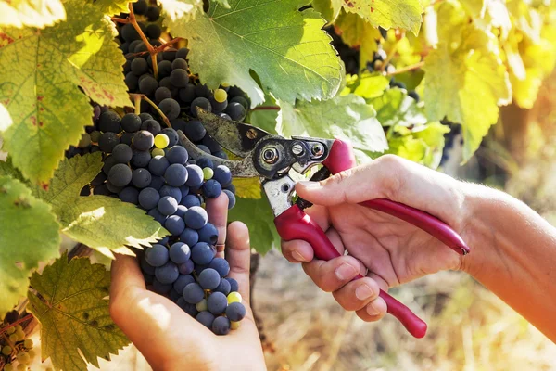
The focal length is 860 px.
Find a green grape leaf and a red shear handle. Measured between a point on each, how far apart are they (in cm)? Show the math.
Green grape leaf: pixel (466, 81), depth: about 72.7 cm
Red shear handle: pixel (328, 251), depth: about 56.9 cm
Difference across the image: about 18.2 cm
Depth difference = 72.7 - 56.9 = 15.8 cm
Distance = sqrt(difference across the image^2 + depth difference^2) = sqrt(18.2^2 + 15.8^2) = 24.1 cm
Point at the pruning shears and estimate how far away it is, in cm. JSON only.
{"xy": [281, 189], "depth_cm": 54.3}
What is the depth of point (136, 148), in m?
0.484
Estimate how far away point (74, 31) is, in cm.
45.0
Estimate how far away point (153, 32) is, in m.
0.568
